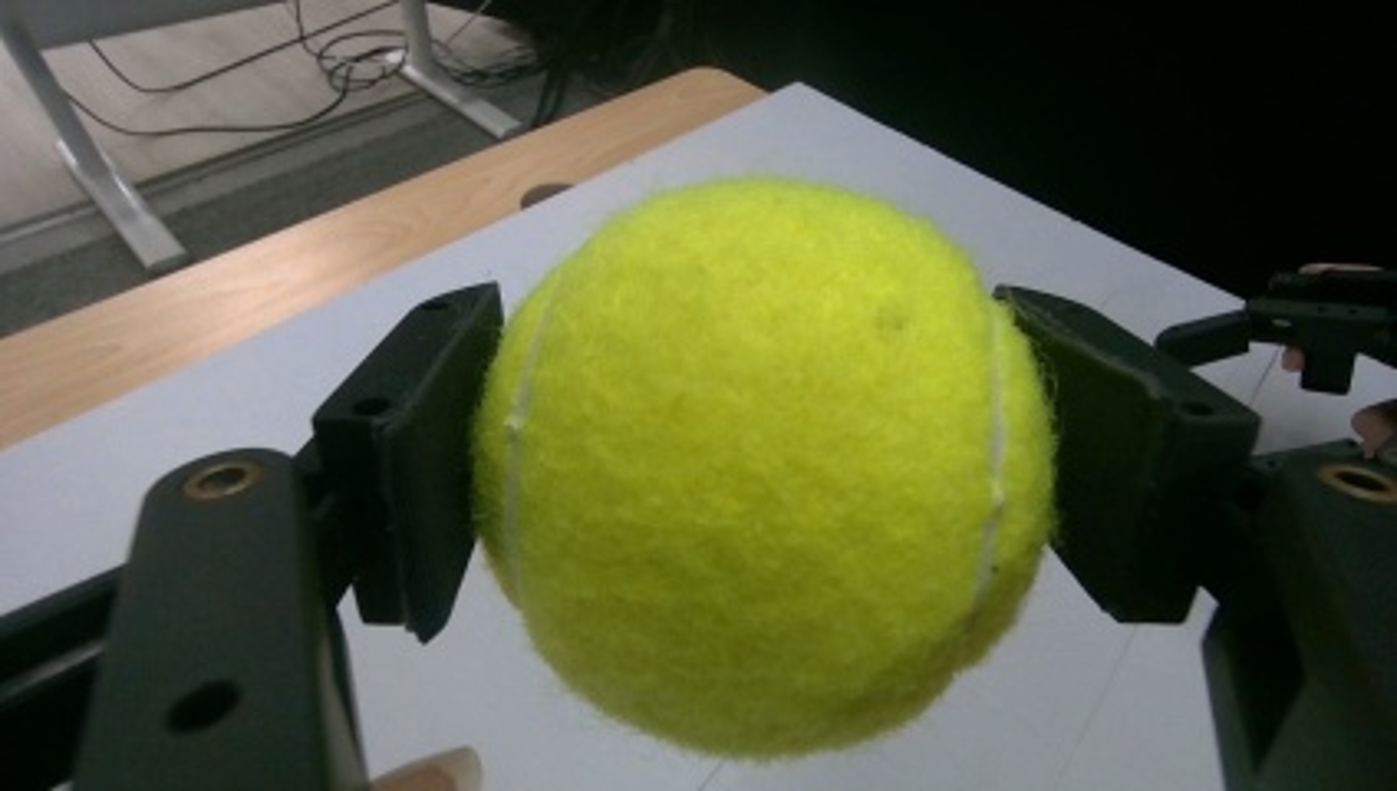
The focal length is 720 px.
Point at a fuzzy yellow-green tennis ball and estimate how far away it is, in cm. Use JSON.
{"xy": [762, 433], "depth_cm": 7.1}
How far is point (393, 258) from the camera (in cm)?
43.9
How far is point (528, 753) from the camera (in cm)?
24.2
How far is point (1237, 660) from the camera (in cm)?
7.2
